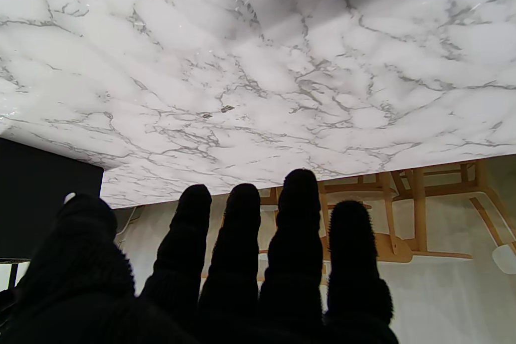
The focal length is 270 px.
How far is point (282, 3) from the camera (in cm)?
15.1
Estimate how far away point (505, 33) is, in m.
0.164
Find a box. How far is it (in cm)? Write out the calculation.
Location: (21, 199)
Opposite edges: (10, 260), (42, 150)
Apparent size = sqrt((42 - 10)**2 + (260 - 150)**2) = 115 px
Actual size ~ 14.7 cm
Depth = focal length * actual size / apparent size = 270 * 14.7 / 115 = 34.5 cm
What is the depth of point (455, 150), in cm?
33.3
